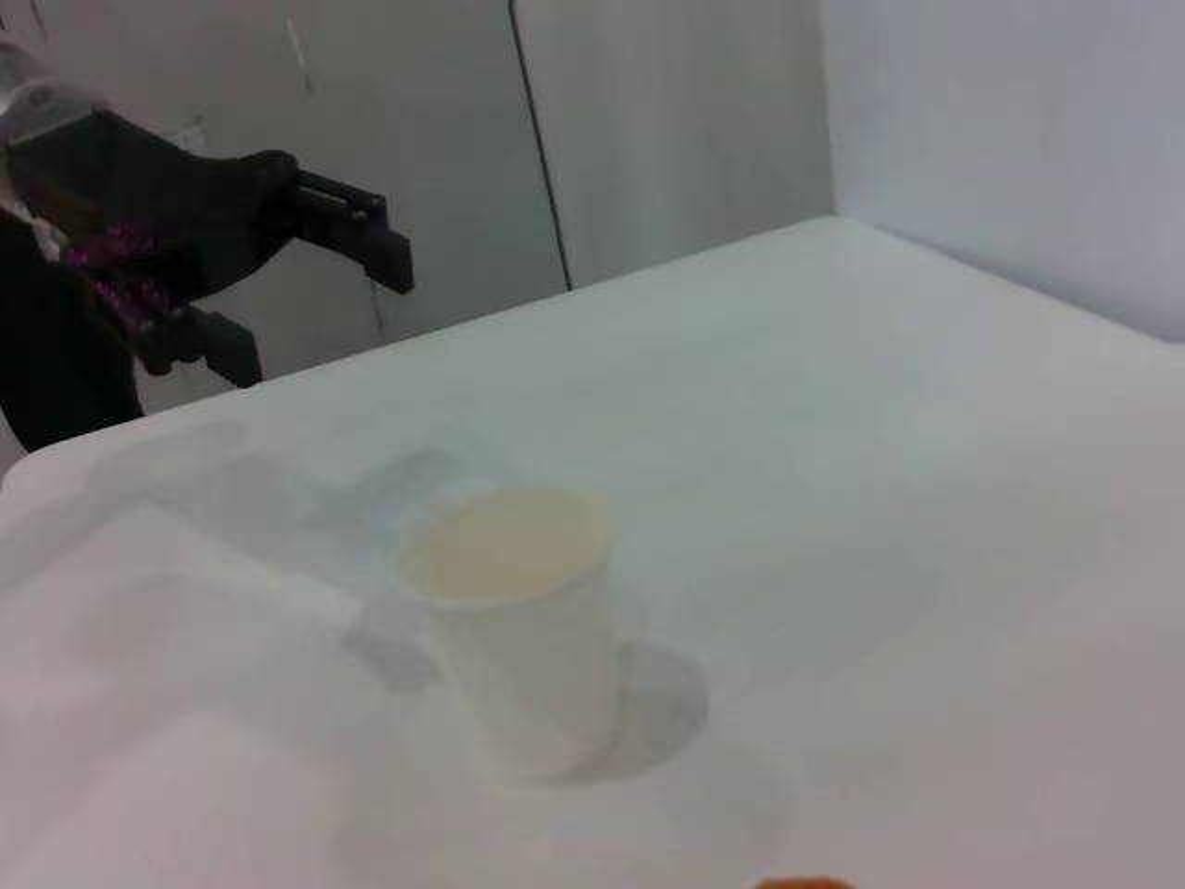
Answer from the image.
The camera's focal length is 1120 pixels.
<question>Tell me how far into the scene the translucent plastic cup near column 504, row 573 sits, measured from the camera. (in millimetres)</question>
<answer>398 mm</answer>
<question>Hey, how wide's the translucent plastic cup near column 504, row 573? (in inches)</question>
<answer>2 in</answer>
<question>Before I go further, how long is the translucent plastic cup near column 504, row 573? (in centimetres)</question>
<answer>10 cm</answer>
